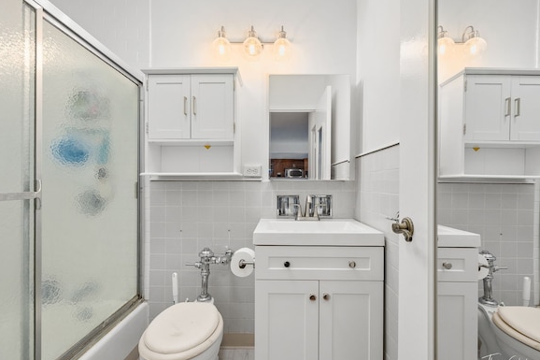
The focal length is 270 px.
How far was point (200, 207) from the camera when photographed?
192cm

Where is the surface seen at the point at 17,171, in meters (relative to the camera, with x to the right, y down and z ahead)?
(-0.95, -0.03, 1.03)

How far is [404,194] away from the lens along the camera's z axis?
82cm

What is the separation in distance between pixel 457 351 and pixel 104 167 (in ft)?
5.70

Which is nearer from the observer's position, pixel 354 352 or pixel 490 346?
pixel 490 346

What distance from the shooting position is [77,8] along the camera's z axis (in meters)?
1.97

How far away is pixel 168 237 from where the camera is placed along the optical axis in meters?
1.92

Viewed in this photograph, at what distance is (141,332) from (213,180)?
112 cm

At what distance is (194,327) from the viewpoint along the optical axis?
4.35ft

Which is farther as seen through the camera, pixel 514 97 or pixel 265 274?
pixel 265 274

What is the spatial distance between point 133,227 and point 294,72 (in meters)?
1.54

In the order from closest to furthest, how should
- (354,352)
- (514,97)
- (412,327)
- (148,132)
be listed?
(514,97) → (412,327) → (354,352) → (148,132)

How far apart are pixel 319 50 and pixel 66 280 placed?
1997 mm

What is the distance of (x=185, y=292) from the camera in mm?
1909

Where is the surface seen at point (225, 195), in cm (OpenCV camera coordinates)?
(-31, 11, 192)

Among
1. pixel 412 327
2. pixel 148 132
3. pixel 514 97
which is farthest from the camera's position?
pixel 148 132

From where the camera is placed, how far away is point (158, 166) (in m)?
1.90

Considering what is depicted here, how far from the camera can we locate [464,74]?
54 cm

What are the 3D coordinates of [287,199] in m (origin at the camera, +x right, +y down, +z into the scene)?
(0.12, 0.14, 1.91)

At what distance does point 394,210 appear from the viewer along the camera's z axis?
1.24m

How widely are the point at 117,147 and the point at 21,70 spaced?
2.24 feet

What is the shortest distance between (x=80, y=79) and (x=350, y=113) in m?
1.56
